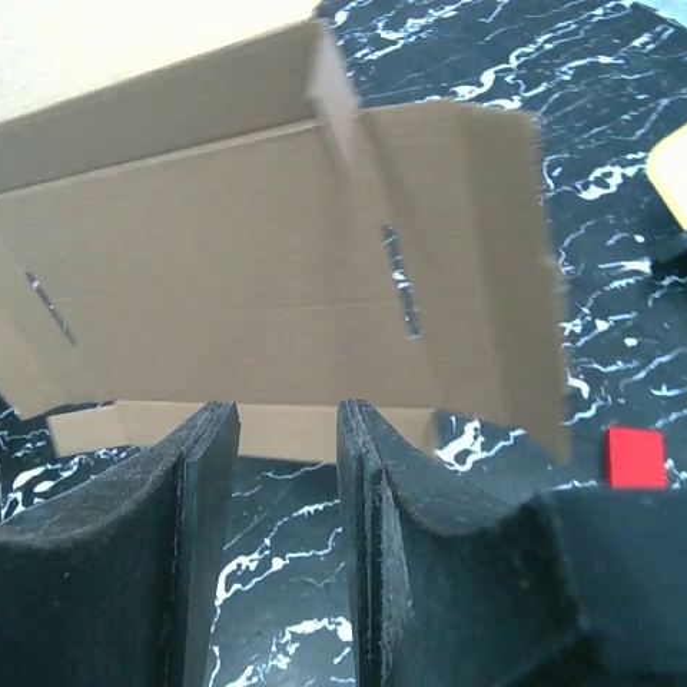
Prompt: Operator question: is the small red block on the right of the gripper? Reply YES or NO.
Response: YES

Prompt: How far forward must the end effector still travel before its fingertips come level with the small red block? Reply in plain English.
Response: Estimated 7.1 cm.

